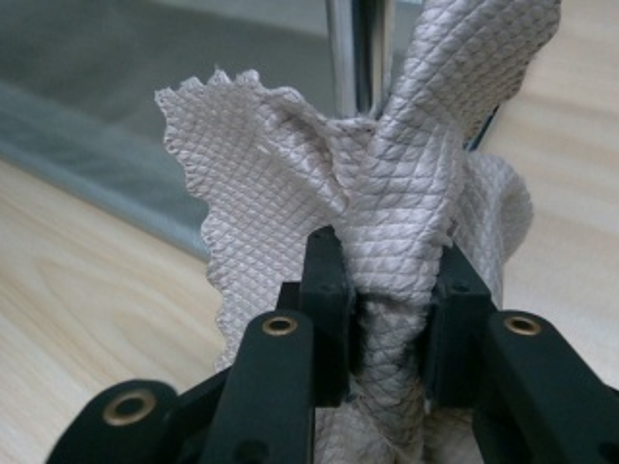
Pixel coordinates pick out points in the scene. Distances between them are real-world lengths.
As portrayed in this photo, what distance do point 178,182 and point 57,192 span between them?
0.198 ft

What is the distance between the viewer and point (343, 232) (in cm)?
9.0

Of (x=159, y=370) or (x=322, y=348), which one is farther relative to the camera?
(x=159, y=370)

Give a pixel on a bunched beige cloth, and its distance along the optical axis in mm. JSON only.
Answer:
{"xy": [383, 194], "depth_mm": 82}

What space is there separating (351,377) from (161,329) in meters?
0.096

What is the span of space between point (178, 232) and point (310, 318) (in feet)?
0.408

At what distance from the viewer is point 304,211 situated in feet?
0.374

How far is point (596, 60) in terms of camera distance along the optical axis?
0.239 meters

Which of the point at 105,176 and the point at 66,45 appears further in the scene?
the point at 66,45

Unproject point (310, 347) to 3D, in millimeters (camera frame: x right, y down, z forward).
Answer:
(0, 18, 65)

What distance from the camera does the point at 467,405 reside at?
0.248 feet

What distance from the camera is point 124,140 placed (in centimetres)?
23.1

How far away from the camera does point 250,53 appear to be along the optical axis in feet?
0.911

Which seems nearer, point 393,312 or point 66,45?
point 393,312

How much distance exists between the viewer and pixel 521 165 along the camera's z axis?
191 mm

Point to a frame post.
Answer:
[354,47]

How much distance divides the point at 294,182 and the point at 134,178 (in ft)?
0.424

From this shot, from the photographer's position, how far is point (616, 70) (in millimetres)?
231

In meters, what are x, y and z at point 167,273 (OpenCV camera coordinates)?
(-0.057, 0.017, 0.174)
